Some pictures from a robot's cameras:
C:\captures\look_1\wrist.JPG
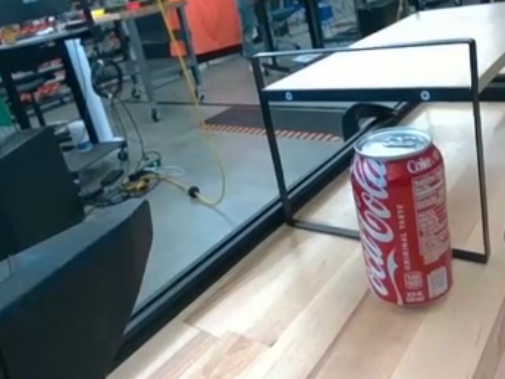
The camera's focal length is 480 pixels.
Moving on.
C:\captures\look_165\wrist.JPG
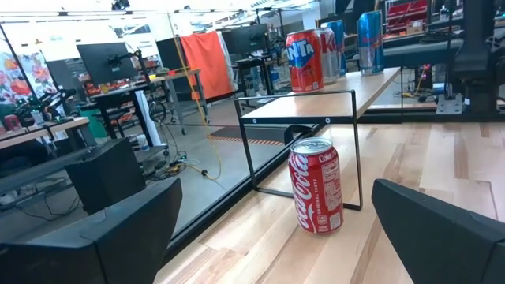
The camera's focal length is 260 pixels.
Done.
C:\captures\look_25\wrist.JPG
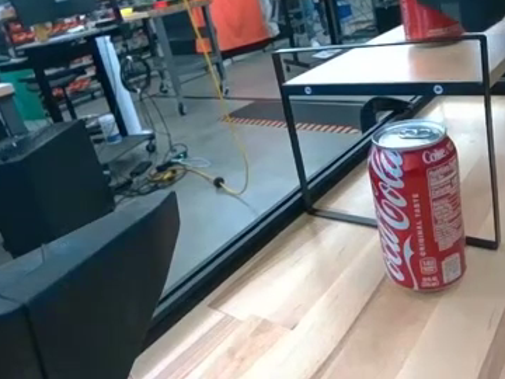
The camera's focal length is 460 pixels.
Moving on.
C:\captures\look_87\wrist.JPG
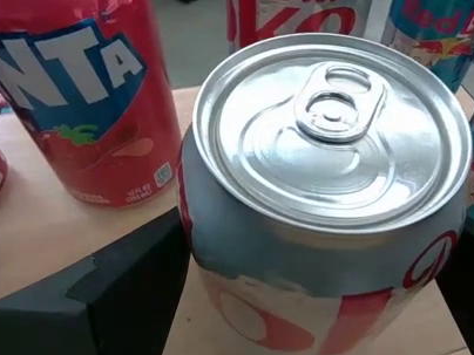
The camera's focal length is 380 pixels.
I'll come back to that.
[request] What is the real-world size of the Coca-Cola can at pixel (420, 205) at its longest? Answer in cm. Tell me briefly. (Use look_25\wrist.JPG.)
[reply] Estimated 12.9 cm.
